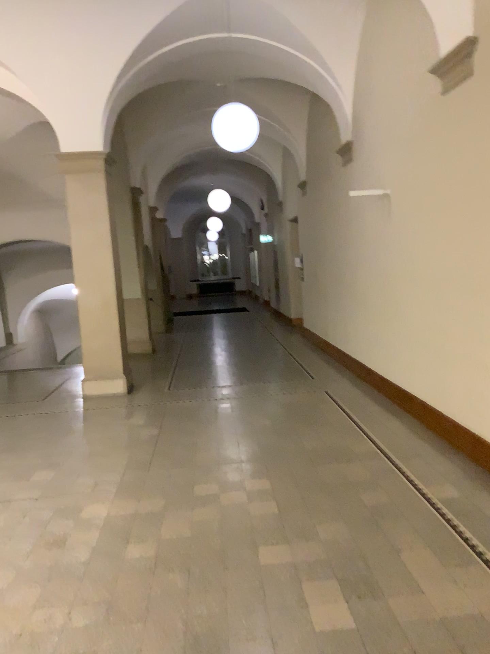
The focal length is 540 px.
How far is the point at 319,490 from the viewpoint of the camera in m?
3.96

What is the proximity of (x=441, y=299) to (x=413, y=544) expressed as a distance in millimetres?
2269

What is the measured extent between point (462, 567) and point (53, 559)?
234 cm

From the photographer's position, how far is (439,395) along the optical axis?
16.1 ft

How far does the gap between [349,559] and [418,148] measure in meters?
3.52

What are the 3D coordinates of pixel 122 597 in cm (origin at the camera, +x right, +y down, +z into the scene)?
(-64, 145, 283)

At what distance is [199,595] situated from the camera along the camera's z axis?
2.82 m

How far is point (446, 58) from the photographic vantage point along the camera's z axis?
4.11 meters

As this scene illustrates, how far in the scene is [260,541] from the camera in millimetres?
3312

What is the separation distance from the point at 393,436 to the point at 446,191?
219cm

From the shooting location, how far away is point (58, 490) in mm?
4219

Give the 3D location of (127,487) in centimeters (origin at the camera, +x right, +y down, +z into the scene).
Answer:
(-90, 130, 420)

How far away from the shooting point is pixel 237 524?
3549 millimetres

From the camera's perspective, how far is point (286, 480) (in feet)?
13.7

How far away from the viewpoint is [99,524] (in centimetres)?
365

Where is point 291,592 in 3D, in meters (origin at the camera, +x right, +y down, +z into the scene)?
(0.24, 1.41, 2.80)
